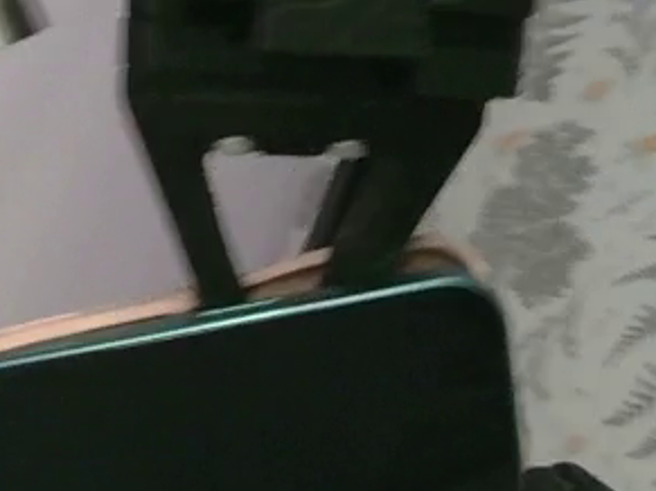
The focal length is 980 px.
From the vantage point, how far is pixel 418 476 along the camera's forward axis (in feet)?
0.679

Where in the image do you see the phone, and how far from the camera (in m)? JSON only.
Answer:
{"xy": [152, 476], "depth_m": 0.199}

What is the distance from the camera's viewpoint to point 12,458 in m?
0.193

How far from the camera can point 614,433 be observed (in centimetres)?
45.4

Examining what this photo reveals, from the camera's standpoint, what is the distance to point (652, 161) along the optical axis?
51.7 centimetres

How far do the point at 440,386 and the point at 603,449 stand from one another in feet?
0.908

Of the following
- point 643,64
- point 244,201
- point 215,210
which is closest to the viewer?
point 215,210

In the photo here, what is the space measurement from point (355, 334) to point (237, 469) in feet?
0.122

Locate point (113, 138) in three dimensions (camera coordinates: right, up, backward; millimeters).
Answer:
(-140, 70, -620)

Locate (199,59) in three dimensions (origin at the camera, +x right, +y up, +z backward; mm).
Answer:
(-22, 32, -164)

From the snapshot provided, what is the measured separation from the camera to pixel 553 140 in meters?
0.574

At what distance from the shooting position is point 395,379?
0.654ft

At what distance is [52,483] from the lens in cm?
19.6

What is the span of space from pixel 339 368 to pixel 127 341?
42 mm

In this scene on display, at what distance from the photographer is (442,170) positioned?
18.6 cm

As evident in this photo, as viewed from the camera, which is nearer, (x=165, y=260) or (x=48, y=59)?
(x=48, y=59)

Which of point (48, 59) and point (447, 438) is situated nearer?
point (447, 438)

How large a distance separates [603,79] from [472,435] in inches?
16.02
